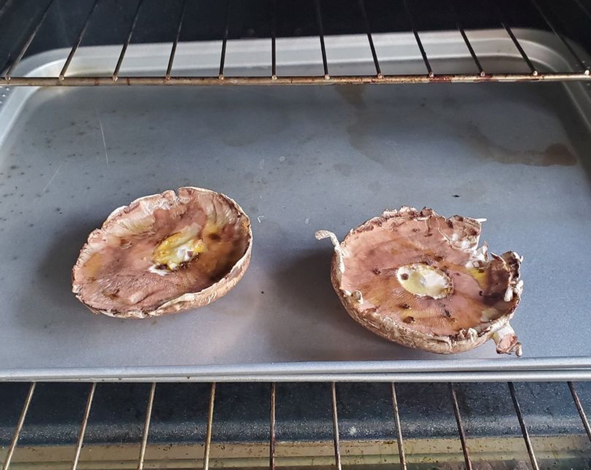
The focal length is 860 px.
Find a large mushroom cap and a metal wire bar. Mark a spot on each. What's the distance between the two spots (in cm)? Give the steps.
Large mushroom cap: at (428, 281), depth: about 51.0 cm
Metal wire bar: at (289, 80), depth: about 54.7 cm
Gap in the image plane: about 15.1 cm
Depth gap = 54.7 - 51.0 = 3.7 cm
Distance = sqrt(gap in the image plane^2 + depth gap^2) = sqrt(15.1^2 + 3.7^2) = 15.5 cm
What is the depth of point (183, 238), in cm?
53.8
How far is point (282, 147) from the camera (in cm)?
63.4
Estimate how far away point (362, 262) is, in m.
0.52
